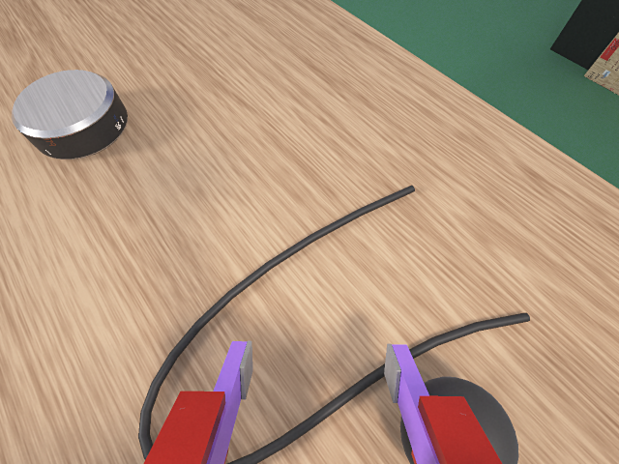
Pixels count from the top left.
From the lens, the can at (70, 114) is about 0.285 metres away.
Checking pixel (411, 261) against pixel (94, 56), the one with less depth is pixel (411, 261).
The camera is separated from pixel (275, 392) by 0.214 metres.
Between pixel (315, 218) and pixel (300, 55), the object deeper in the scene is pixel (300, 55).
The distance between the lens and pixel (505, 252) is 0.261 metres.
